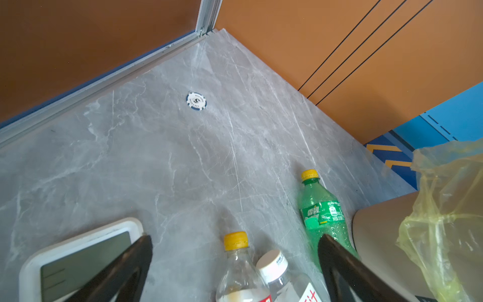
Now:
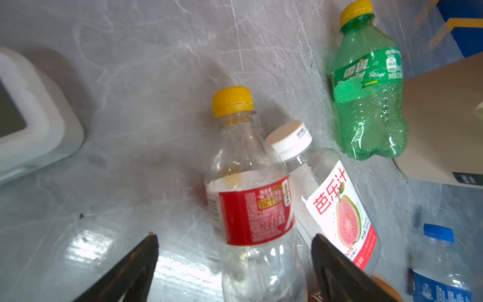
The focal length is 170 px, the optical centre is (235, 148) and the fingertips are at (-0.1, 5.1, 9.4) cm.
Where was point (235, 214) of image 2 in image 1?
out of view
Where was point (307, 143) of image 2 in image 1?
[284, 268]
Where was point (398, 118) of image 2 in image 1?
[347, 248]
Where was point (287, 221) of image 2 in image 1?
out of view
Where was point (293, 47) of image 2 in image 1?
[274, 193]
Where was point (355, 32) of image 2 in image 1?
[311, 185]
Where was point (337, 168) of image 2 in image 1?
[309, 290]
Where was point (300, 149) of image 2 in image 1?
[280, 273]
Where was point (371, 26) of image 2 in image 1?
[319, 184]
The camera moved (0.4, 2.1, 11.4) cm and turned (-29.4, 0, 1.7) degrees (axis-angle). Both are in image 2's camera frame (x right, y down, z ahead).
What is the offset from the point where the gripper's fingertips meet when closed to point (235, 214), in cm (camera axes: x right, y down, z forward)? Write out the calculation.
Same point in image 1: out of view, so can't triangulate
Depth by eye ≈ 10.1 cm
Right of the camera ≈ 0.0 cm
Down from the camera ≈ 3.7 cm
From the fingertips = (right, down, depth) - fingertips = (0.0, 3.7, 10.1) - (-0.1, 5.1, 9.4) = (0.1, -1.4, 0.7) cm
Between the fingers? maybe
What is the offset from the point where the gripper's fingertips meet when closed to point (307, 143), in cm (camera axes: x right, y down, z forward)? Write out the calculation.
Same point in image 1: (284, 268)
Lens distortion: small
Without the rotation = (284, 268) rotated by (29.4, 0, -1.7) degrees = (277, 164)
Parallax in x = 277 - 307 = -30 px
Pixels from centre = 277 - 235 = 42 px
Depth = (focal length × move right - pixels from centre × move ahead) / parallax = (170 × 0.4 - 42 × 11.4) / (-30) = (68 - 478.8) / (-30) = -410.8 / (-30) = 13.7 cm
Right of the camera = (x - centre x) × depth / focal length = (307 - 235) × 13.7 / 170 = 5.8 cm
Down from the camera = (y - centre y) × depth / focal length = (143 - 148) × 13.7 / 170 = -0.4 cm
From the fingertips = (right, down, depth) - fingertips = (5.8, -0.4, 13.7) - (-0.1, 5.1, 9.4) = (5.9, -5.5, 4.3) cm
Between the fingers? no
